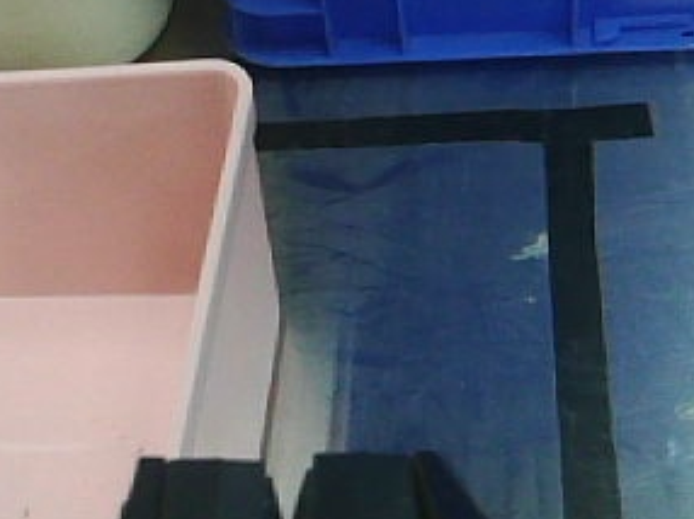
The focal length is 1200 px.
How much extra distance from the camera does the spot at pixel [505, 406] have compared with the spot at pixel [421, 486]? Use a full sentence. The offset in depth of the spot at pixel [505, 406] relative to the spot at pixel [421, 486] is 0.267 metres.
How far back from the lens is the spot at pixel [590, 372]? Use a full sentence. Judging by eye, the spot at pixel [590, 372] is 0.379 metres from the camera.
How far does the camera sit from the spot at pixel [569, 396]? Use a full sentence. The range from the camera to the spot at pixel [569, 396] is 0.374 metres.
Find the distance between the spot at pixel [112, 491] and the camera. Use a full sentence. In this image, the depth of the spot at pixel [112, 491] is roughly 0.363 metres.
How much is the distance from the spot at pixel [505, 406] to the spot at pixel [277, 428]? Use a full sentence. The distance from the spot at pixel [505, 406] to the spot at pixel [277, 428] is 0.071 metres.
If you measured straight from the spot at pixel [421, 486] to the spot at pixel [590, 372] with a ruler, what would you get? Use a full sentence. The segment joining the spot at pixel [421, 486] and the spot at pixel [590, 372] has a length of 0.280 metres.
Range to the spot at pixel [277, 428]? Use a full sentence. The z-distance from the camera to the spot at pixel [277, 428] is 0.379 metres.
